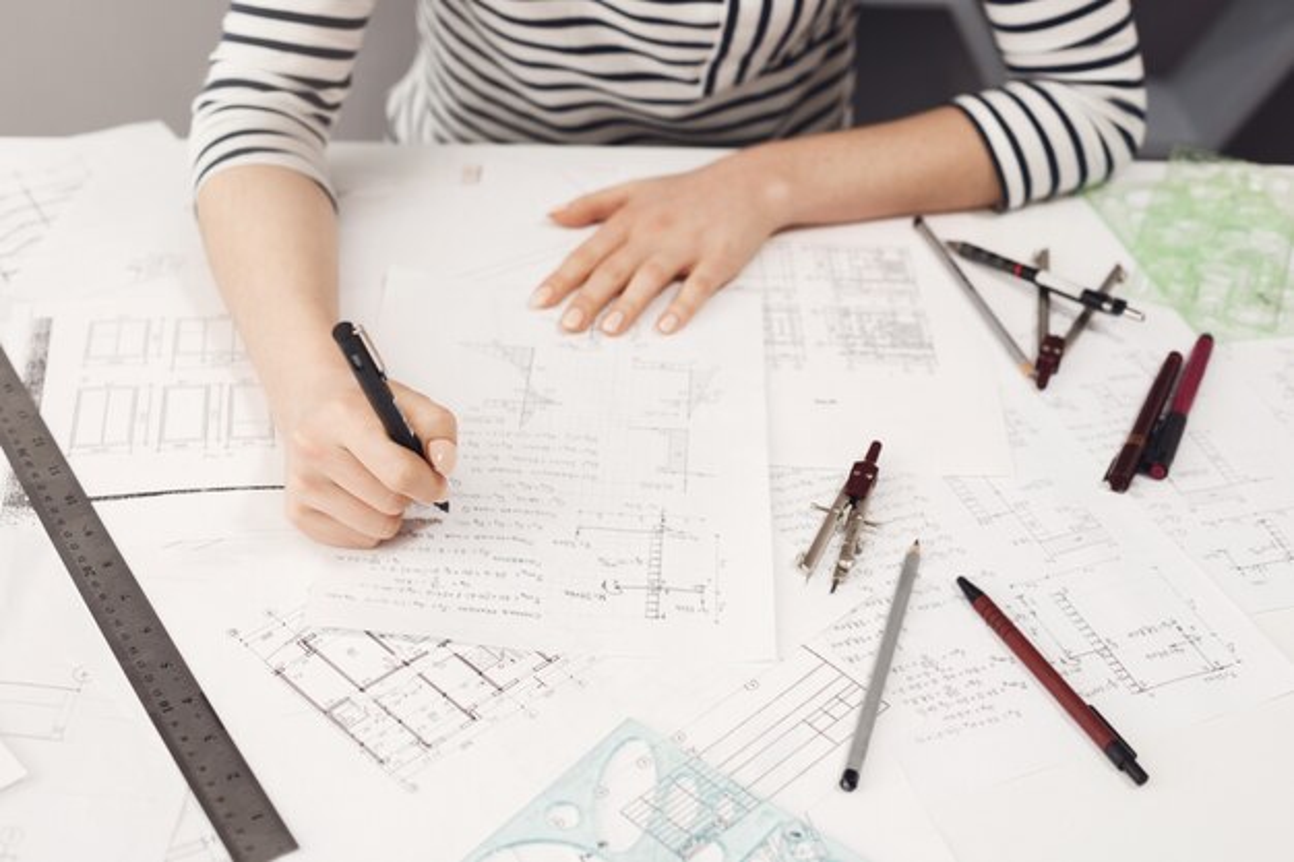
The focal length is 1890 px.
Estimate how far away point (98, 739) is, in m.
0.91
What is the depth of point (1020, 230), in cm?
126.5
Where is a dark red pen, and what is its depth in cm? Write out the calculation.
Position in the image: (1057, 685)
Edges: (958, 579), (1146, 780)
Span in the image = sqrt((1146 - 958)**2 + (780 - 579)**2) = 275 px
Real span ~ 13.5 cm
Depth = focal length * real span / span in the image = 1890 * 13.5 / 275 = 92.8 cm
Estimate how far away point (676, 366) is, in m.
1.12
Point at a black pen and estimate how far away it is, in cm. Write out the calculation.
Position in the image: (377, 387)
Edges: (342, 321), (445, 511)
Span in the image = sqrt((445 - 342)**2 + (511 - 321)**2) = 216 px
Real span ~ 10.8 cm
Depth = focal length * real span / span in the image = 1890 * 10.8 / 216 = 94.5 cm
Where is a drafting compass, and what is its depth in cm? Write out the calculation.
Position in the image: (844, 519)
Edges: (809, 577), (879, 441)
Span in the image = sqrt((879 - 809)**2 + (577 - 441)**2) = 153 px
Real span ~ 8.3 cm
Depth = focal length * real span / span in the image = 1890 * 8.3 / 153 = 102.5 cm
